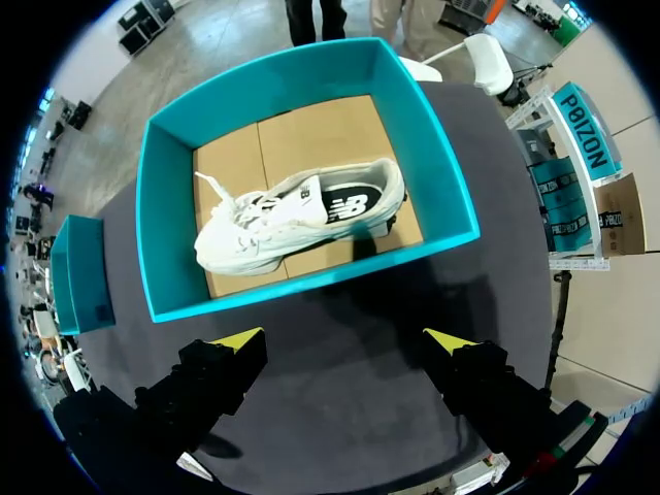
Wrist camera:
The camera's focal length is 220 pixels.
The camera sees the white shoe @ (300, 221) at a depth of 0.20 meters.
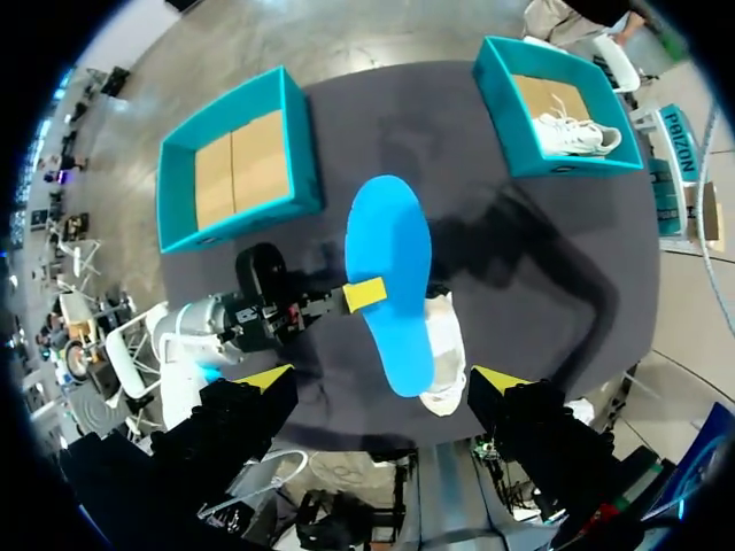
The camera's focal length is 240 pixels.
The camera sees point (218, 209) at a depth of 0.48 meters.
